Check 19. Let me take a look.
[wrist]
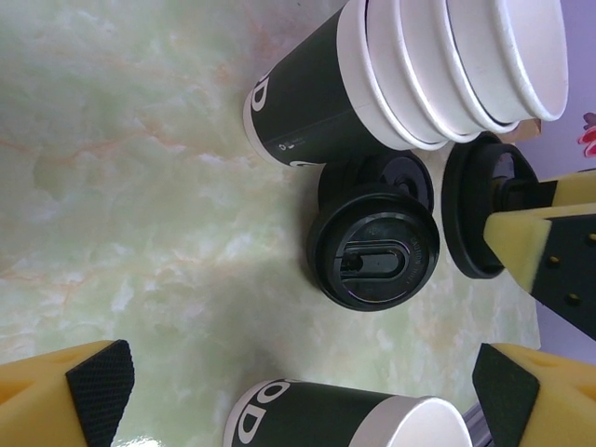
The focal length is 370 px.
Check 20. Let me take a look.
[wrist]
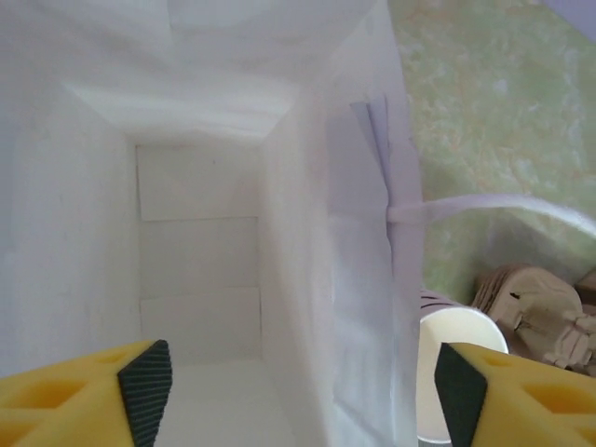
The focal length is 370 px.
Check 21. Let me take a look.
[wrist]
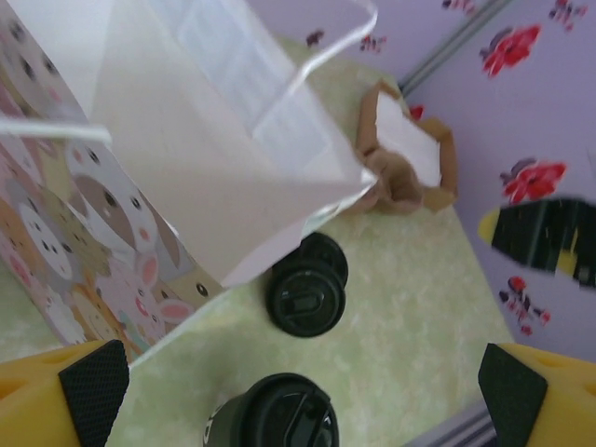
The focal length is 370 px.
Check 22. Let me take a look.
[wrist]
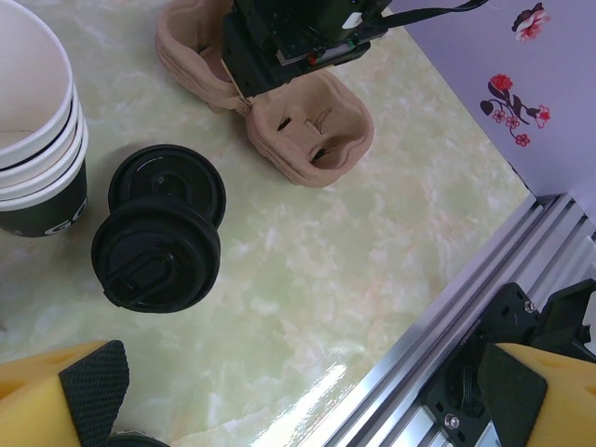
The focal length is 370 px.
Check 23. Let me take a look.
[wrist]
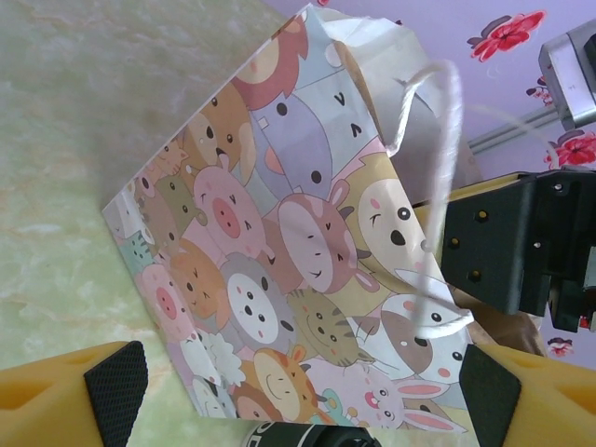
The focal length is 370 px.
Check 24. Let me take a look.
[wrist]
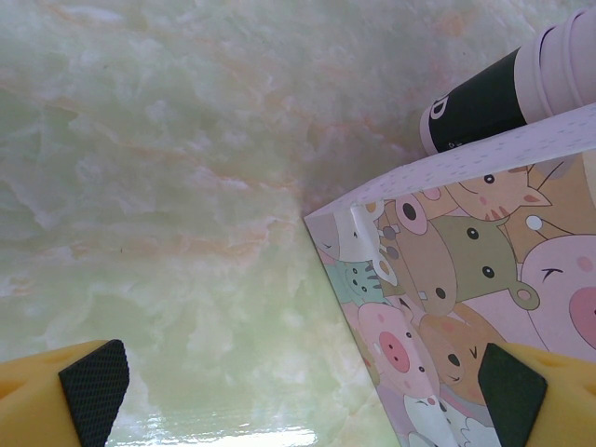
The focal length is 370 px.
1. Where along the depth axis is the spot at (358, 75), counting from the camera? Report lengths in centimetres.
It's roughly 30.2 centimeters from the lens.
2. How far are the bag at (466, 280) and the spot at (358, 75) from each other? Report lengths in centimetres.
About 20.3 centimeters, straight-line.
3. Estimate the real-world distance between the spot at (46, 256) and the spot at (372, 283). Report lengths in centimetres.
Around 17.8 centimeters, point to point.
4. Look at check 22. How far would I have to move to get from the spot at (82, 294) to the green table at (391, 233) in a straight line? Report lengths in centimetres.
I get 30.3 centimeters.
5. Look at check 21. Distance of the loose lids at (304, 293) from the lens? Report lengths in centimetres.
39.7 centimeters, roughly.
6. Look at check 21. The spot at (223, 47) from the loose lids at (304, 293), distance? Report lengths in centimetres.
roughly 25.8 centimeters
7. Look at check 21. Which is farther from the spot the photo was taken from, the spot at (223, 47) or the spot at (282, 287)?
The spot at (282, 287), it's more distant.
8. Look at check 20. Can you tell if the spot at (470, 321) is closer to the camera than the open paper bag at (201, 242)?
Yes
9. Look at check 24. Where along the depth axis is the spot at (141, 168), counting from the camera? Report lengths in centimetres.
The depth is 20.9 centimeters.
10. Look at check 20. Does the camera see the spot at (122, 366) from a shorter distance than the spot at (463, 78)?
Yes
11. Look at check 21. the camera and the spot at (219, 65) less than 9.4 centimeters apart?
No
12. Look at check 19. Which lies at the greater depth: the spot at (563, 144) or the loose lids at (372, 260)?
The more distant is the spot at (563, 144).
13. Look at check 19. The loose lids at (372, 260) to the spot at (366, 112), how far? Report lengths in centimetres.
It comes to 10.1 centimeters.
